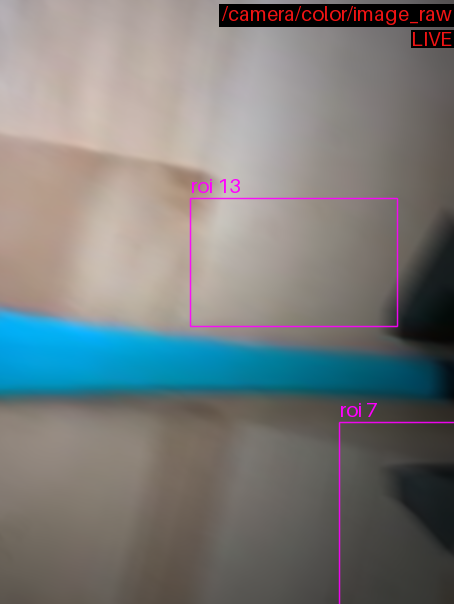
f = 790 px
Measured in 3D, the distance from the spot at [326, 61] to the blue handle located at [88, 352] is 5.3 cm.
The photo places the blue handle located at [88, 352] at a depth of 10.7 cm.
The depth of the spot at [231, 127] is 11.8 cm.
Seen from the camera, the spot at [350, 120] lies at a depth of 11.7 cm.
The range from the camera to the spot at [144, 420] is 10.6 cm.
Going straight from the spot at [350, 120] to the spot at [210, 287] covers 3.1 cm.
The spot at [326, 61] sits 12.0 cm from the camera.
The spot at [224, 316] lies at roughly 11.0 cm from the camera.
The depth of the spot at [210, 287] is 11.1 cm.
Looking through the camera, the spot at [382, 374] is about 10.4 cm away.
